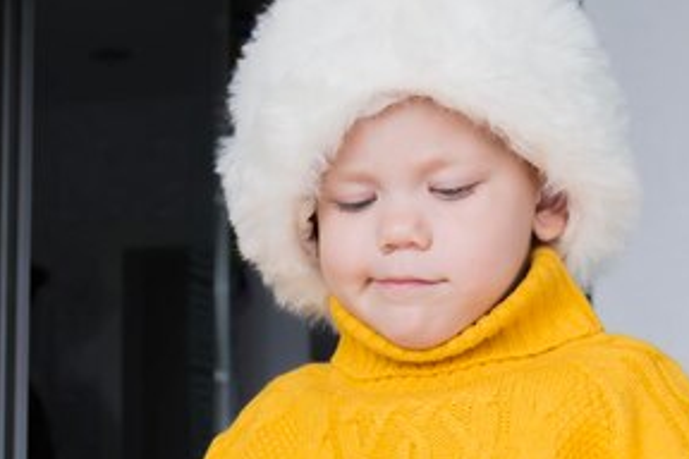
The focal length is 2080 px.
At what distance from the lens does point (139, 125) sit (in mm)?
4791

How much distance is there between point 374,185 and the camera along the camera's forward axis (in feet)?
4.27

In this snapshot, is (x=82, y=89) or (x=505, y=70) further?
(x=82, y=89)

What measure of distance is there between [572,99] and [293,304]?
26cm

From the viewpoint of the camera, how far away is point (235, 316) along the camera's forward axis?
4932 mm

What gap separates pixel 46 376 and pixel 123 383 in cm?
30

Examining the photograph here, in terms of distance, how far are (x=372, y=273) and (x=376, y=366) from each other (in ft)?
0.28

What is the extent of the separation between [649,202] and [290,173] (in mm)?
1672

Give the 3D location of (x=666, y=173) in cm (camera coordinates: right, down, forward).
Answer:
(46, -8, 297)

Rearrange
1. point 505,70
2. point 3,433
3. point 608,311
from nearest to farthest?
1. point 505,70
2. point 608,311
3. point 3,433

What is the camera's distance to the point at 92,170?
15.0 ft

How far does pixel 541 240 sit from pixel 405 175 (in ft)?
0.46

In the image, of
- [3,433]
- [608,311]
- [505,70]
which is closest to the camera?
[505,70]

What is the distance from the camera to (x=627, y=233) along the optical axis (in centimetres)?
140

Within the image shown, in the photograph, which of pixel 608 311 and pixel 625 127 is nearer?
pixel 625 127

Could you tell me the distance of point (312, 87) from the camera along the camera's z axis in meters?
1.30

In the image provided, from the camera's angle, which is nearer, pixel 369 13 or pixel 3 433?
pixel 369 13

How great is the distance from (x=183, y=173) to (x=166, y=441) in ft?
2.02

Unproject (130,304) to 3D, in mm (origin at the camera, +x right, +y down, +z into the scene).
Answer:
(-479, 169, 4668)

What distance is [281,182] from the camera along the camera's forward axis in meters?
1.34

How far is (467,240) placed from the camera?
129 centimetres

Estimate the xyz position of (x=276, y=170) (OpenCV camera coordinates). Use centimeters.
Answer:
(-4, -4, 134)

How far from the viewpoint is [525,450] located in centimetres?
125
